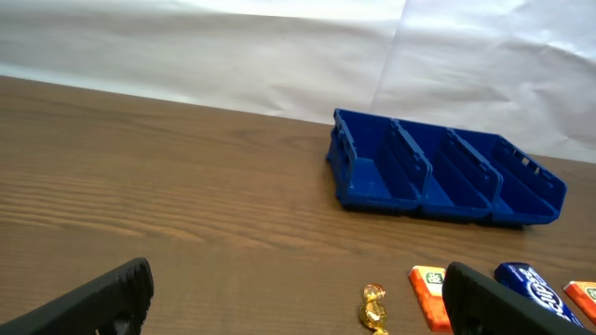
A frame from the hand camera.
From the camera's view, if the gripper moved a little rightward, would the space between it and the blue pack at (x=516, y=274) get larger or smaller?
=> smaller
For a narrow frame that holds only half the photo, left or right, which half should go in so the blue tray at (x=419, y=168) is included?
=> right
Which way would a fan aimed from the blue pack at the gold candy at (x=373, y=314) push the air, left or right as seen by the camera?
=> left
